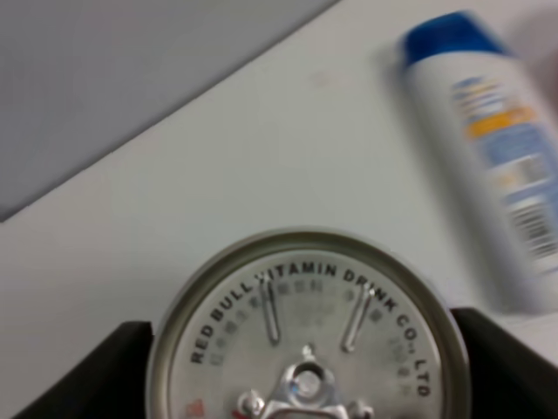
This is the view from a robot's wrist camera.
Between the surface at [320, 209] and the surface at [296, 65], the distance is 9.2 centimeters.
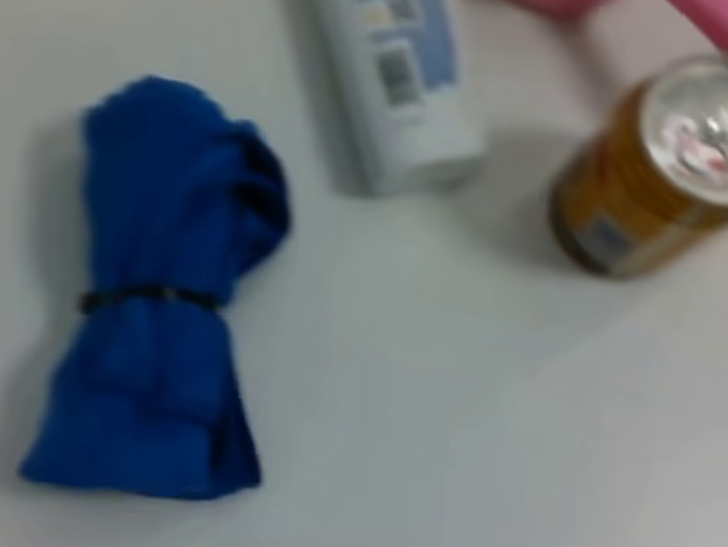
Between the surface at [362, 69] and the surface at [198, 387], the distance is 15.1 centimeters.
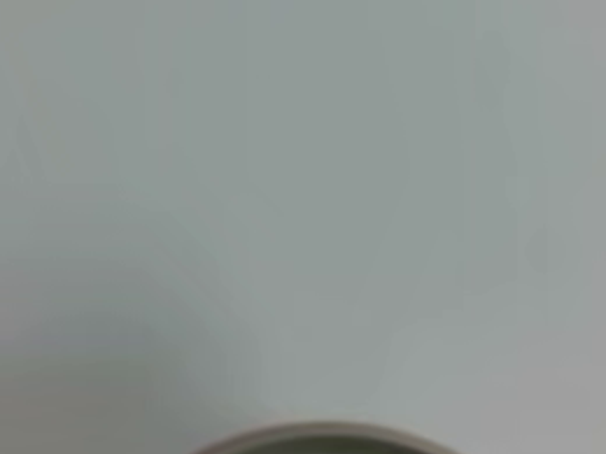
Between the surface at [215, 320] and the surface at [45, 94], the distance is 5.1 centimeters.
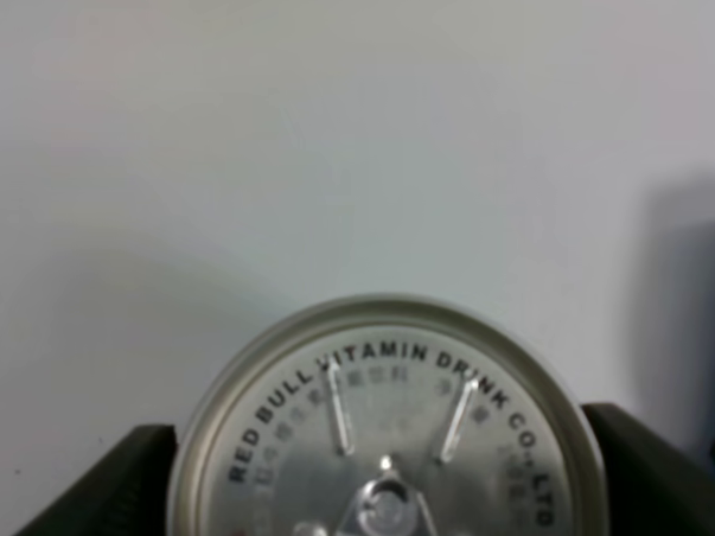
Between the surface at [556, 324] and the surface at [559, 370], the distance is 1.4 centimeters.
